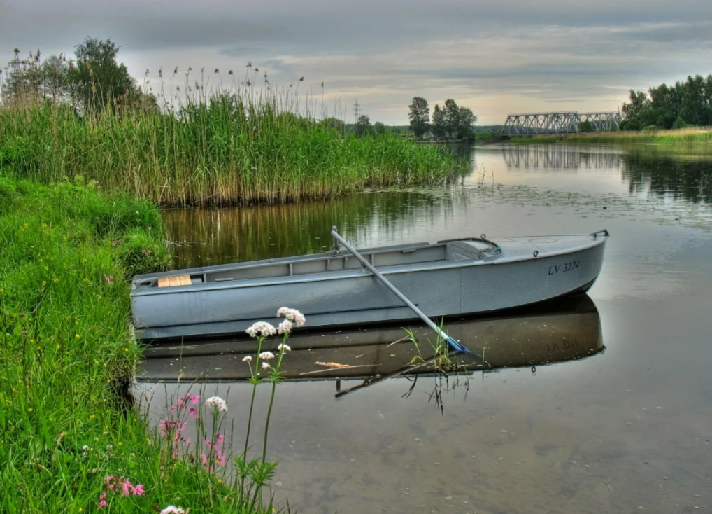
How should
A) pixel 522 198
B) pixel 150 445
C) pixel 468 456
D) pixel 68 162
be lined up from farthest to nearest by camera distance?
pixel 522 198 > pixel 68 162 > pixel 468 456 > pixel 150 445

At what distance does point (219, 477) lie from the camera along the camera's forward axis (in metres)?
3.29

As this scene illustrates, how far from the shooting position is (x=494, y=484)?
3.69m

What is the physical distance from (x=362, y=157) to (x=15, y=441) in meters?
15.2

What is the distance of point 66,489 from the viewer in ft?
8.46

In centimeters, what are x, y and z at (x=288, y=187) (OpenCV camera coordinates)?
(-141, -146, 1480)

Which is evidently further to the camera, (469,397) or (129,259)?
(129,259)

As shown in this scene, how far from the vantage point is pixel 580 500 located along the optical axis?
11.6ft

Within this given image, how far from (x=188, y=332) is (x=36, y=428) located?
319 cm

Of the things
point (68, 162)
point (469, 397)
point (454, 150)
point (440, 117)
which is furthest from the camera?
point (440, 117)

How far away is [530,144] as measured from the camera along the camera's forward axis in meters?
65.1

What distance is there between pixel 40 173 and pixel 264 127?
14.4 feet

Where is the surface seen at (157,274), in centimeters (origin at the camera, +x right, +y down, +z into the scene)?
(-185, 17, 661)

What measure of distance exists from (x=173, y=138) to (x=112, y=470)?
1143cm

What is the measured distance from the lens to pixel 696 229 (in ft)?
37.3

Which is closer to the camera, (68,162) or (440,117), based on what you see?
(68,162)

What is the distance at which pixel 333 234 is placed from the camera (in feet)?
21.3

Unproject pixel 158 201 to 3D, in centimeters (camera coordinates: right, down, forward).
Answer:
(-380, -107, 1359)

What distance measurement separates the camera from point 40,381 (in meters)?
3.51

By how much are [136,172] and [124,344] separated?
8.64 metres

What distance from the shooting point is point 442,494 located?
361 centimetres

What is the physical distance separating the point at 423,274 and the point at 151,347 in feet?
8.30

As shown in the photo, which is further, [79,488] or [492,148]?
[492,148]
